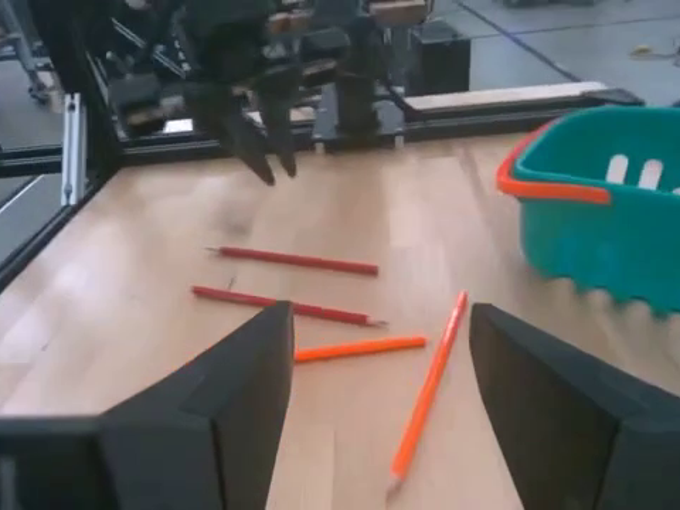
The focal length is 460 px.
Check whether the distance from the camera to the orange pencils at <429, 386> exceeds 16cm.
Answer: Yes
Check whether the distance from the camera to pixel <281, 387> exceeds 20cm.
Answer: No
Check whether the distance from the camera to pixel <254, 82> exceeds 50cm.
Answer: No
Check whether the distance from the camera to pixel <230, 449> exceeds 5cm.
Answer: Yes
